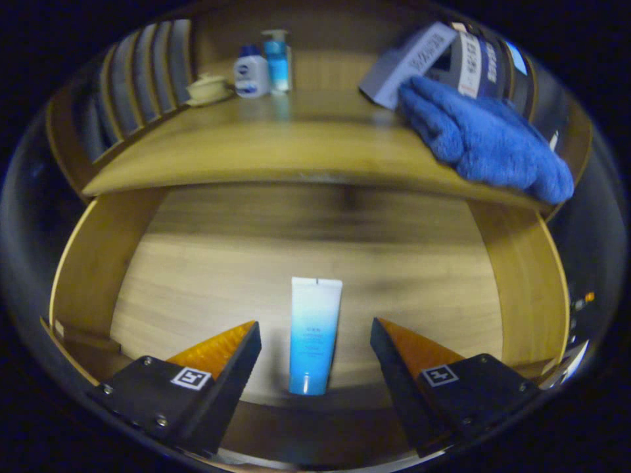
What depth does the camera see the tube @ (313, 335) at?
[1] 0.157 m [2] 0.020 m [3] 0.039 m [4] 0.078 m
1

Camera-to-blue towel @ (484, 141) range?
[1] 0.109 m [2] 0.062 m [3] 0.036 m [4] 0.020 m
1

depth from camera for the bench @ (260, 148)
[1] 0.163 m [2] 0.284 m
1

